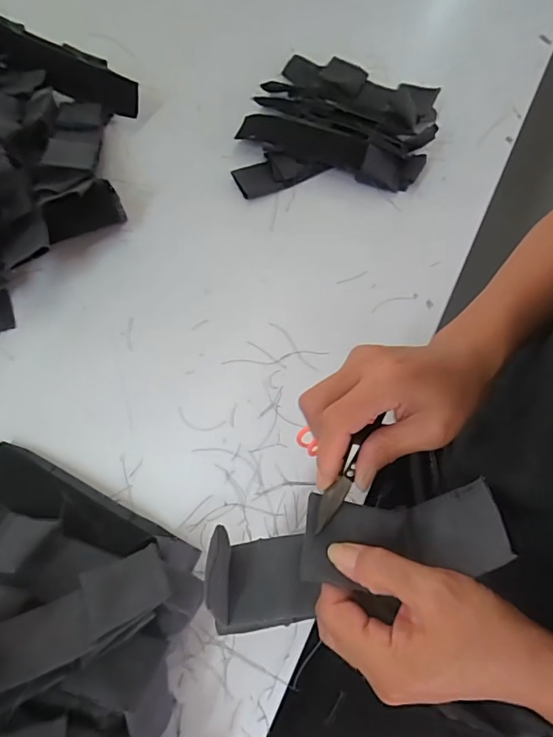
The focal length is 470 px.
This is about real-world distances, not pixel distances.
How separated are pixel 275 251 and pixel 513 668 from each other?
1.353ft

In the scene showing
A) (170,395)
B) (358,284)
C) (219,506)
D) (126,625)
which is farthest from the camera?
(358,284)

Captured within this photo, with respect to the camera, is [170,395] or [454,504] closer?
[454,504]

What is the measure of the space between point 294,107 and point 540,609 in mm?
533

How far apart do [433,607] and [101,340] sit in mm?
367

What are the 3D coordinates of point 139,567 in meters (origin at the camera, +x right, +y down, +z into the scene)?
(-0.092, 0.134, 0.317)

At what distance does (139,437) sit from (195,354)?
0.10 meters

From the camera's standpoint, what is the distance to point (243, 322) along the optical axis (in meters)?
0.47

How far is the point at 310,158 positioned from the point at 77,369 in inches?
13.30

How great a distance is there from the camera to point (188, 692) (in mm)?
355

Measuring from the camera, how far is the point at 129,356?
0.45m

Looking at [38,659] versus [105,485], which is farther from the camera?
[105,485]

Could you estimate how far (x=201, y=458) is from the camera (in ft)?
1.37

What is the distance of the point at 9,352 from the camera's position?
1.442 feet

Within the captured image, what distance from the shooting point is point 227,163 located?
546 millimetres

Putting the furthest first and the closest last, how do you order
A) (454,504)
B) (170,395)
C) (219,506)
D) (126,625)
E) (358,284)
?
(358,284)
(170,395)
(219,506)
(126,625)
(454,504)

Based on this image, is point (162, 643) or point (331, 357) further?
point (331, 357)

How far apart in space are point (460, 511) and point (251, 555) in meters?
0.13

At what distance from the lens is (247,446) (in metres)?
0.42

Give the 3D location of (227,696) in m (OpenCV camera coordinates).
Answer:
(-0.037, 0.246, 0.355)

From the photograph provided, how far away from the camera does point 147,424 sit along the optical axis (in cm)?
42.8

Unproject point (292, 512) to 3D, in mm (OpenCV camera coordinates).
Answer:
(14, 123, 402)

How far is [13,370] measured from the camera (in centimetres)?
43.4
